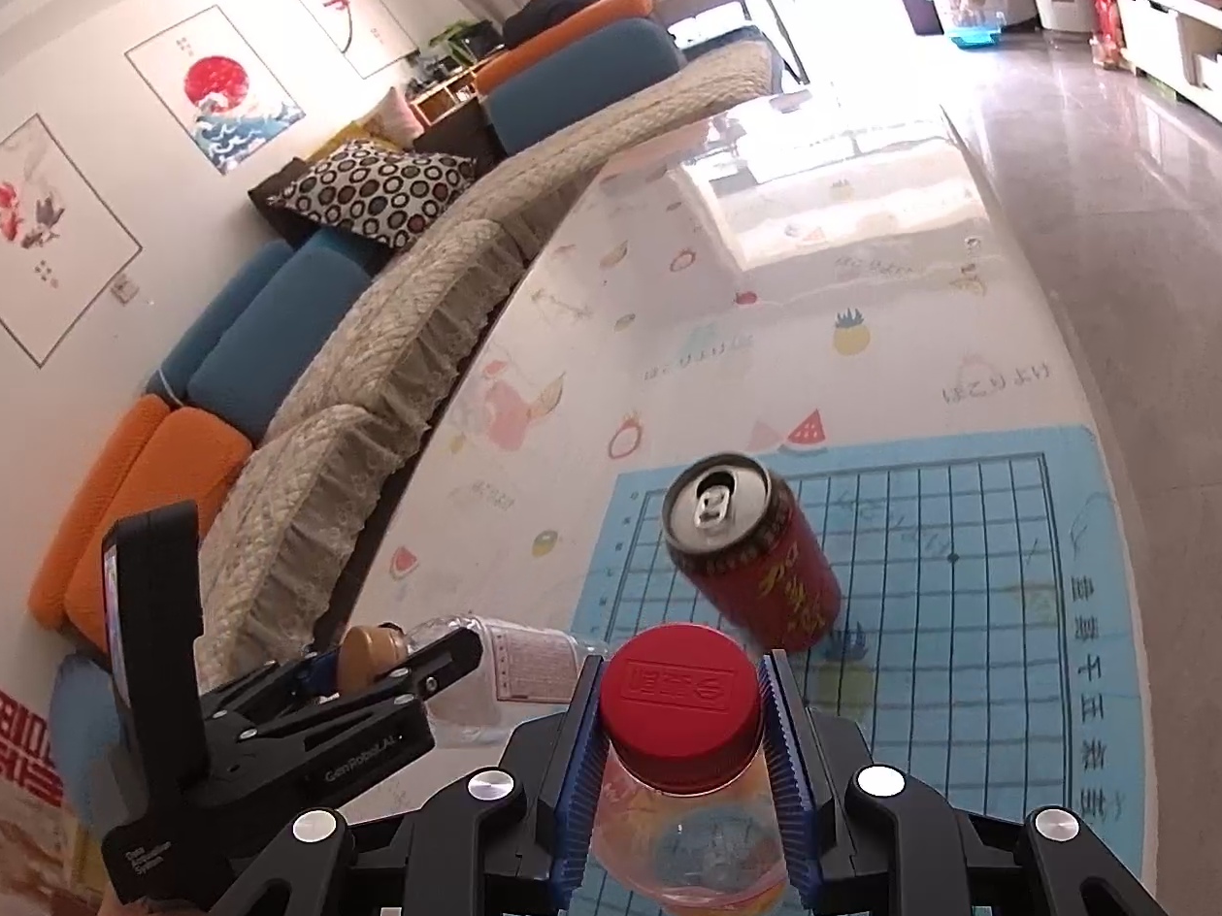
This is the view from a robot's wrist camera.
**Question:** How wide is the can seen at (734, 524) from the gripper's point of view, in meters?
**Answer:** 0.059

